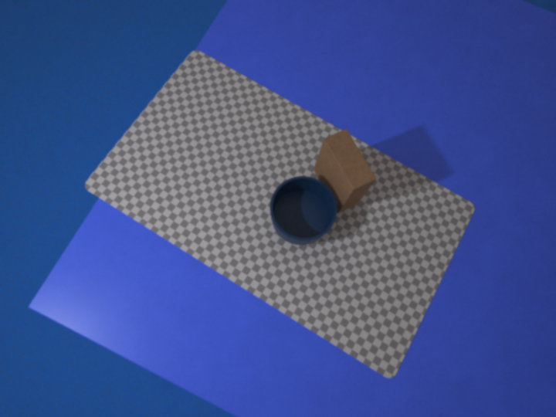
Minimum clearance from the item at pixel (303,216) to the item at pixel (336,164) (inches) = 0.3
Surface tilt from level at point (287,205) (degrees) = 0
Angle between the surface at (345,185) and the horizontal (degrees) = 90
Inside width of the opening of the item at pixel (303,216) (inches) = 4.1
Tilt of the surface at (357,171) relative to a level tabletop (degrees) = 0
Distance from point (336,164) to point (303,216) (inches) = 5.2
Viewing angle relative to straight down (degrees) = 17
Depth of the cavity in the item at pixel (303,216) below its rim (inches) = 2.0
